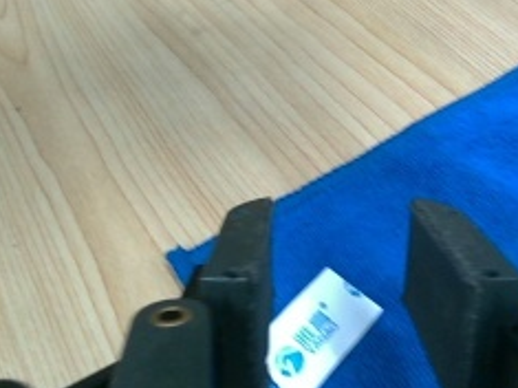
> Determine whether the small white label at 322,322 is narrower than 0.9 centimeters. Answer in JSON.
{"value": false}
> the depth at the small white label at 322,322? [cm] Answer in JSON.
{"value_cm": 13.5}
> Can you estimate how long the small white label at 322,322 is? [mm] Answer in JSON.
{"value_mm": 34}
